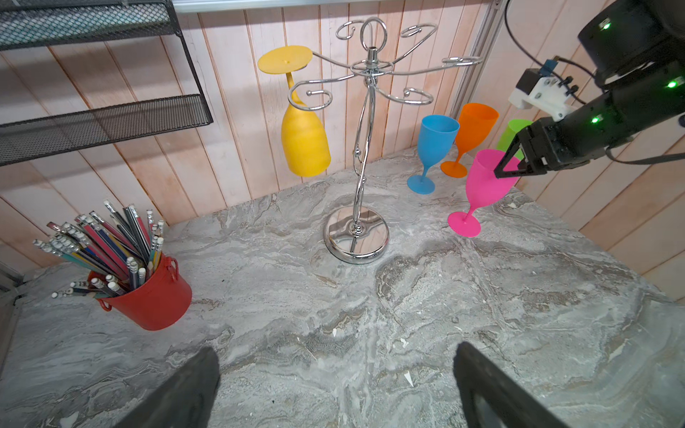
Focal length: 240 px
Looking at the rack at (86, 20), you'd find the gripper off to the right in this shot.
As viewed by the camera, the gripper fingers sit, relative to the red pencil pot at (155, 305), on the right.
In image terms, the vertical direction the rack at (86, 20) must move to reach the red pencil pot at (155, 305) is down.
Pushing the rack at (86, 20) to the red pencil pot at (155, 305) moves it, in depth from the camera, farther
